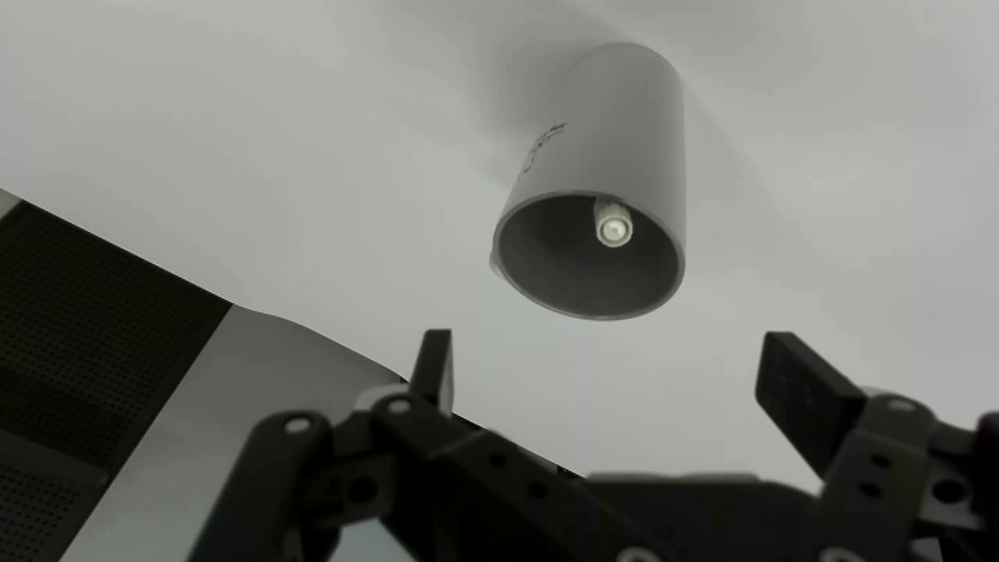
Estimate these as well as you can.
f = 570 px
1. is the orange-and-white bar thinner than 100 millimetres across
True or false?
I can't tell, because I don't see any orange-and-white bar.
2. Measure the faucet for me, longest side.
I'd need a view that shows the faucet, and this one doesn't.
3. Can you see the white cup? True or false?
True
